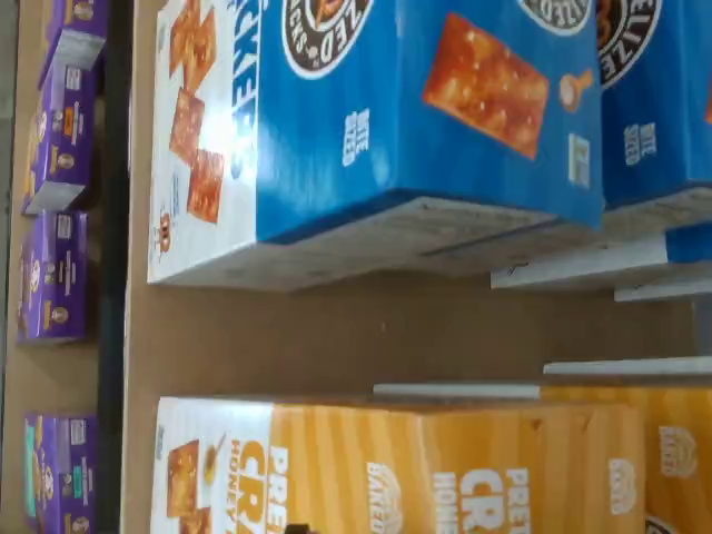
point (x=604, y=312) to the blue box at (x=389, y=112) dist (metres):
0.393
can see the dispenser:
no
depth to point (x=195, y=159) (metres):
0.274
